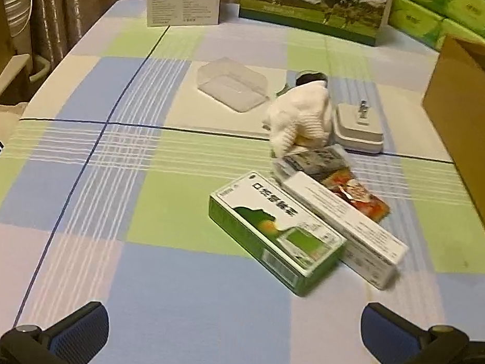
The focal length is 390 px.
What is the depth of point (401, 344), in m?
0.105
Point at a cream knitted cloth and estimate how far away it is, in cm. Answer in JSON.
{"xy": [303, 115], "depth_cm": 41.0}
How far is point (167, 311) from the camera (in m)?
0.302
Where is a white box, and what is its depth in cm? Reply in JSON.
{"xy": [346, 226], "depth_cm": 32.4}
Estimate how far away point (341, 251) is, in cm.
32.7
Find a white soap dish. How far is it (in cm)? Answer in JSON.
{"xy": [359, 134], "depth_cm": 44.2}
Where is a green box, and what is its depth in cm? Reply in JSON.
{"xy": [276, 232], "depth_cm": 32.4}
